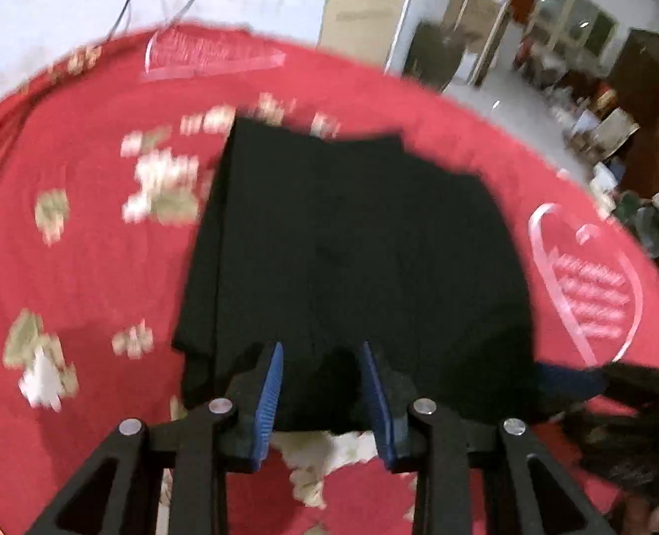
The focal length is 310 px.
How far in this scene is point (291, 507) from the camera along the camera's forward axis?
4.41 inches

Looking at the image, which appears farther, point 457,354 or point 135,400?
point 457,354

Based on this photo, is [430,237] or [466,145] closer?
[430,237]

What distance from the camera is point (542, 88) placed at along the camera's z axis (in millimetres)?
2971

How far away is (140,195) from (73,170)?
88 mm

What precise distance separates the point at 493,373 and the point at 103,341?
22.0cm

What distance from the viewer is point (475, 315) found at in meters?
0.165

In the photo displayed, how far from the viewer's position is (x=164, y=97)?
250mm

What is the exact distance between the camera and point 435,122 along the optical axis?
0.309 metres

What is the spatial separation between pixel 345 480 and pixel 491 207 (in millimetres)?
216

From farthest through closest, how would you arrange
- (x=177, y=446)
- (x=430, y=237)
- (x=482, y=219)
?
(x=482, y=219) → (x=430, y=237) → (x=177, y=446)

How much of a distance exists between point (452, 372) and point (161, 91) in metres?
0.365

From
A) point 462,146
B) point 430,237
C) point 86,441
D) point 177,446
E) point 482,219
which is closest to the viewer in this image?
point 177,446

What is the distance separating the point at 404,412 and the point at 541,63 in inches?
196.28

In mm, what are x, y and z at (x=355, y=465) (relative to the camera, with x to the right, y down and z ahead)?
(14, 99, 129)

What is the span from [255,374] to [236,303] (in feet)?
0.159

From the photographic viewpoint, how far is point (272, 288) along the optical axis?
0.142m

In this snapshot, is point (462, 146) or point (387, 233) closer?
point (387, 233)

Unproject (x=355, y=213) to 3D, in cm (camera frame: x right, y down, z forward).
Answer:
(1.5, -3.2, 17.8)

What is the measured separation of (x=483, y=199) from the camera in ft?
0.719

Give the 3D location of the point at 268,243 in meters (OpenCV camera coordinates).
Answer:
(-0.030, -0.012, 0.151)

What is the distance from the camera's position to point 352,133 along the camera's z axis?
26.1cm

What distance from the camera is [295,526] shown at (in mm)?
107
